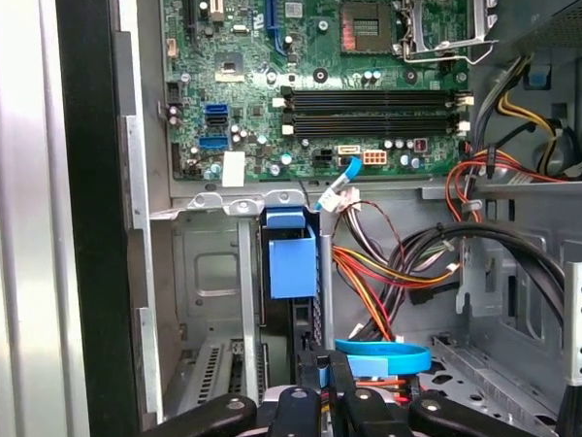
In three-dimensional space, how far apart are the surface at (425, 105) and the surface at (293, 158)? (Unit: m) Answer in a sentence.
The segment joining the surface at (425, 105) and the surface at (293, 158) has a length of 0.116 m.
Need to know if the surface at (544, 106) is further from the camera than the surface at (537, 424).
yes
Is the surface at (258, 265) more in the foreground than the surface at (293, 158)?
yes
